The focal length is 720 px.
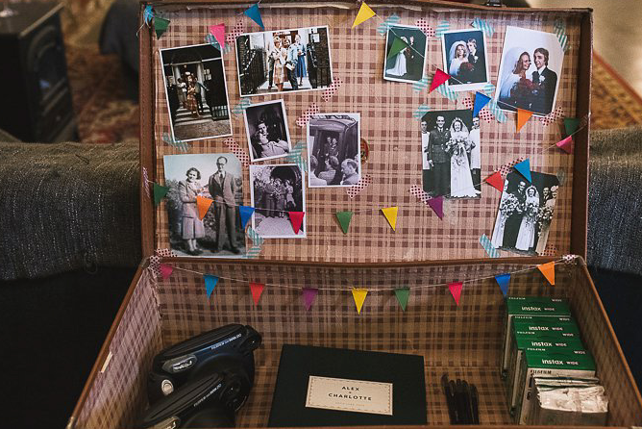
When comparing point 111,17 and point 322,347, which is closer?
point 322,347

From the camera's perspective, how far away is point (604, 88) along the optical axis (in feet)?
11.9

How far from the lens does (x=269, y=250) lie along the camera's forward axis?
110cm

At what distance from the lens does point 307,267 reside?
110 centimetres

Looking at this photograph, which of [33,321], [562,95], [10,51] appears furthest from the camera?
[10,51]

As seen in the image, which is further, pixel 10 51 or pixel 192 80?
pixel 10 51

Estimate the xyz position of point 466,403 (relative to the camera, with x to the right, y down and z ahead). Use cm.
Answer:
(21, 28, 103)

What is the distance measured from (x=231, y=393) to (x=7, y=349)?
1.62 ft

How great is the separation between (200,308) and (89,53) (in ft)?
12.3

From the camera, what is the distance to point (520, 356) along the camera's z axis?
99 cm

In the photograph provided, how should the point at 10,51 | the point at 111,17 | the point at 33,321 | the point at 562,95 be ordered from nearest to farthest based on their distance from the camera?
the point at 562,95 < the point at 33,321 < the point at 10,51 < the point at 111,17

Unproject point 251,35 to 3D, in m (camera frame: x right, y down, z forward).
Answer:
(-0.10, -0.26, 1.06)

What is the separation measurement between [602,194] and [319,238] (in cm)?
45

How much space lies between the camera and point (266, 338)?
3.89 ft

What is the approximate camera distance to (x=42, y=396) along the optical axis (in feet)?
4.30

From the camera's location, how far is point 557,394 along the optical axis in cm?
89

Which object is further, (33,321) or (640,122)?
(640,122)

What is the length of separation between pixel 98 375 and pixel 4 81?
232 cm

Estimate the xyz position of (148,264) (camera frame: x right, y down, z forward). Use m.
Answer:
(-0.26, 0.08, 1.10)

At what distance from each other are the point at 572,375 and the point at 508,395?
151 mm

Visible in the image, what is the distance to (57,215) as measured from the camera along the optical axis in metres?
1.16

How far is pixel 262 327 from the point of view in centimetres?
117

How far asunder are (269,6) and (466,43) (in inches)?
11.6
